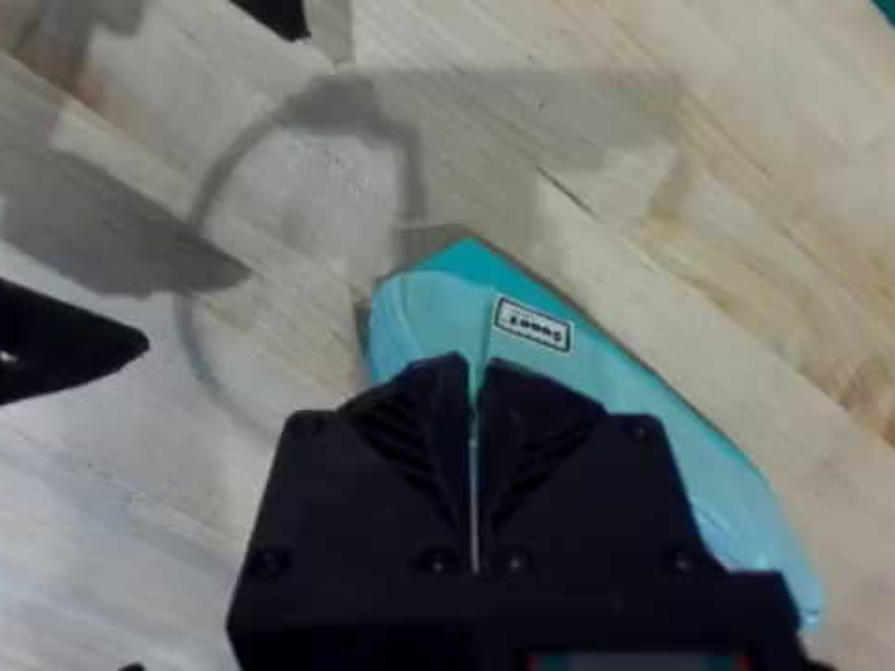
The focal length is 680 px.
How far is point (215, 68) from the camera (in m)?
0.273
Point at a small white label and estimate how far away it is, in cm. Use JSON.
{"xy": [521, 319], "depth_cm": 27.1}
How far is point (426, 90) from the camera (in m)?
0.285
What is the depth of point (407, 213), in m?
0.298
